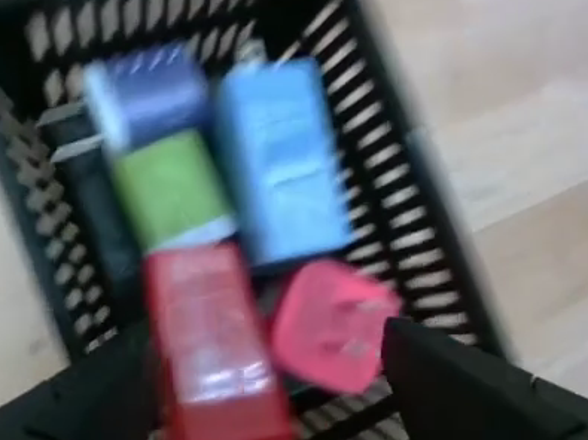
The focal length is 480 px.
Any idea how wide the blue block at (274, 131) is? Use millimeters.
33 millimeters

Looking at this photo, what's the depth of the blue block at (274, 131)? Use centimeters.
13.9 centimeters

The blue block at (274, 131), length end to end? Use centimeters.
5.7 centimeters

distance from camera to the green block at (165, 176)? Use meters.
0.143 meters

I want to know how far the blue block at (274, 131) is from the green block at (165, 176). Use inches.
1.3 inches

